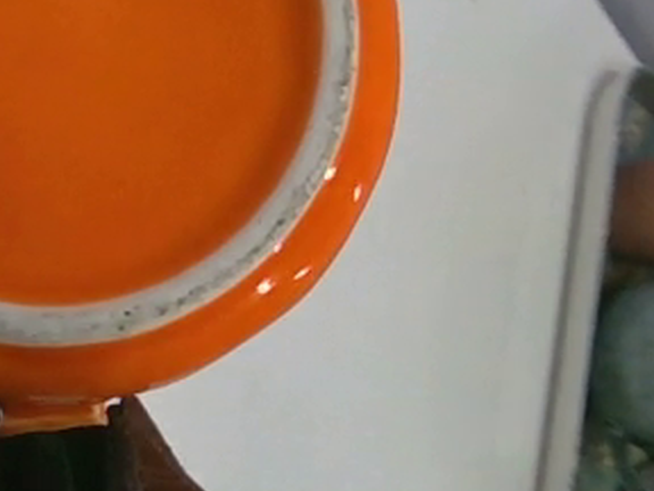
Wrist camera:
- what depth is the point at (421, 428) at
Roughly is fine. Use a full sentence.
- The distance between the lens and the point at (421, 428) is 46 centimeters.
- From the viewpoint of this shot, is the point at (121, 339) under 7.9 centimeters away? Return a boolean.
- false
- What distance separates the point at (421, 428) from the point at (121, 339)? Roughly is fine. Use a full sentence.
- The straight-line distance between the point at (421, 428) and the point at (121, 339) is 37 centimeters.
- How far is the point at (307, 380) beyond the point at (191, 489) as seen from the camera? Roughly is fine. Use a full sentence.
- Taking the point at (191, 489) as the reference, the point at (307, 380) is farther away by 28 centimeters.
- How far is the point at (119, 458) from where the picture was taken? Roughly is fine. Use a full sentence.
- The distance from the camera to the point at (119, 458) is 11 centimeters.
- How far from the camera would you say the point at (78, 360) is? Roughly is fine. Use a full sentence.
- From the look of it, the point at (78, 360) is 11 centimeters from the camera.
